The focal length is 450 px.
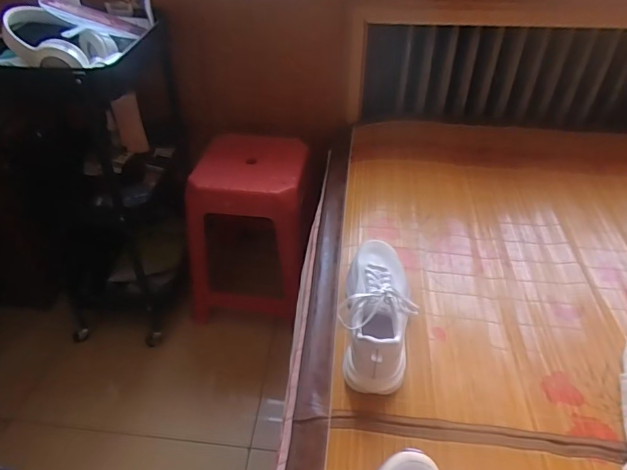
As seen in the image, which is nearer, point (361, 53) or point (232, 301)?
point (361, 53)

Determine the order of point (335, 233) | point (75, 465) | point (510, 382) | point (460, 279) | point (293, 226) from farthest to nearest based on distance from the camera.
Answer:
point (75, 465)
point (293, 226)
point (335, 233)
point (460, 279)
point (510, 382)

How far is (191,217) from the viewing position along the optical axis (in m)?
1.17

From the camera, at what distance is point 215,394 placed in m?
1.49

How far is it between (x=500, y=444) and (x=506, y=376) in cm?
11.6

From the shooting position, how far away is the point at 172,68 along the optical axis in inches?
52.24

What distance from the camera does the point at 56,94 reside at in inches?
45.55

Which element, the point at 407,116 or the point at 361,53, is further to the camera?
the point at 407,116

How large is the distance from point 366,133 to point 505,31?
0.50m

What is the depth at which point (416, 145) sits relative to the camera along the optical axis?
1.20m

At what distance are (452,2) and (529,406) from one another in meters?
1.08

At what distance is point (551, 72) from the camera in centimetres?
136.5

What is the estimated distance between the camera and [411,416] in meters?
0.61

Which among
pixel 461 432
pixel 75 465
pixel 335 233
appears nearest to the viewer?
pixel 461 432

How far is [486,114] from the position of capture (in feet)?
4.77

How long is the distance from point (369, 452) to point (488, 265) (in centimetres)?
44.1

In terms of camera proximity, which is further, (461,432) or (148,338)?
(148,338)

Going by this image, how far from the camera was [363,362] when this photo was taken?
588 mm

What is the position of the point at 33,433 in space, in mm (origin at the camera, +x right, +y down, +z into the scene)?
(-766, 543, 1216)

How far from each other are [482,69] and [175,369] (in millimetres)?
1341

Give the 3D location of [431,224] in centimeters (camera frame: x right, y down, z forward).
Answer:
(24.1, -2.2, 92.6)

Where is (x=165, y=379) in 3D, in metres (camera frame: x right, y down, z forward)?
(-0.475, 0.463, 1.429)

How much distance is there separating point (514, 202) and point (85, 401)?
1.29 m
